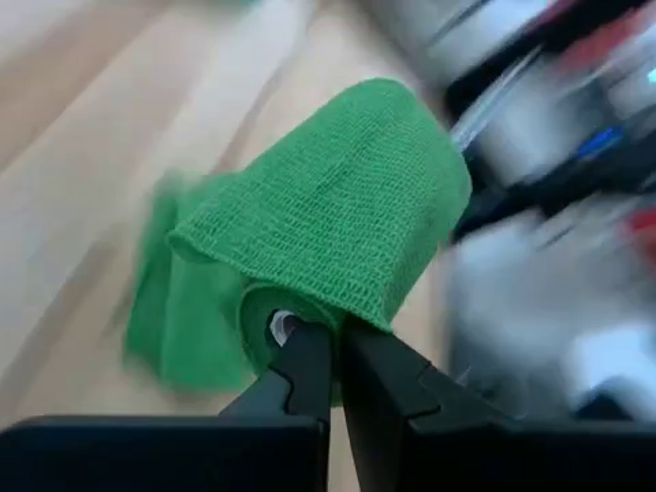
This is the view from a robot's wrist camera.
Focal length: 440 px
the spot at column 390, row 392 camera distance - 6.5 cm
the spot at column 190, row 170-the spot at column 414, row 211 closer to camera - The spot at column 414, row 211
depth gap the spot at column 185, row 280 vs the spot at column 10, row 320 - 6.3 cm
